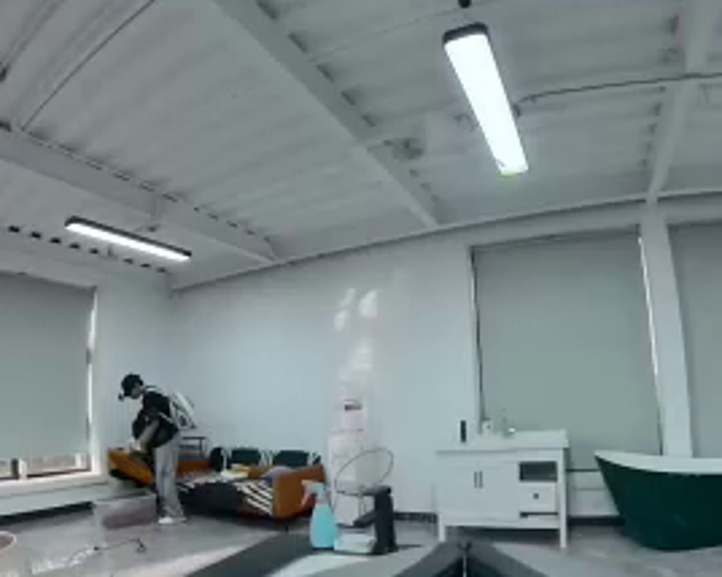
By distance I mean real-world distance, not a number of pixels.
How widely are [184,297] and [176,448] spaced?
2268 millimetres

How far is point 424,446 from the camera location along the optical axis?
3369 mm

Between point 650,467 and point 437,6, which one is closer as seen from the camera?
point 437,6

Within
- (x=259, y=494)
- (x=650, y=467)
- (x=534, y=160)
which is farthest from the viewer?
(x=259, y=494)

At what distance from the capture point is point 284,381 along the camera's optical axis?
428.3cm

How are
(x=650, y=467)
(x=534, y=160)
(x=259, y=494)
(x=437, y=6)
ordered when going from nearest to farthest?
(x=437, y=6)
(x=650, y=467)
(x=534, y=160)
(x=259, y=494)

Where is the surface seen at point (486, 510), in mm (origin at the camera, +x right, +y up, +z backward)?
(864, -1615, -2557)

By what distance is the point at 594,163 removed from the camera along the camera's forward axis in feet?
9.147

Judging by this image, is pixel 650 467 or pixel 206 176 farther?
pixel 206 176

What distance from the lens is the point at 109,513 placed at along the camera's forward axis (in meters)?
3.379

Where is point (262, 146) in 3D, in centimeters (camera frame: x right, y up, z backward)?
(-68.8, 97.2, -282.3)

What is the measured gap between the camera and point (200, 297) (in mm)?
5265

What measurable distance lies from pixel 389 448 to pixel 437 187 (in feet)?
7.720

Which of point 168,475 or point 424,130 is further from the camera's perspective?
point 168,475

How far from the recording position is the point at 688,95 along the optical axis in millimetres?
1703

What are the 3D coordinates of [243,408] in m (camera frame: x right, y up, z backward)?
(-1.353, -1.315, -4.489)

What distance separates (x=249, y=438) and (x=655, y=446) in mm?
4082

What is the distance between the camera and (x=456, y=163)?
297.6 cm

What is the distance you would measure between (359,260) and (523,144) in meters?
2.024

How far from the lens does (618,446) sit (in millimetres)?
2675

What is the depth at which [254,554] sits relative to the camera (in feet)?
3.299

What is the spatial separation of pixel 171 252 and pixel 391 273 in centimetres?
205.6

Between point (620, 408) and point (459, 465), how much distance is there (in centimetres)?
144.2
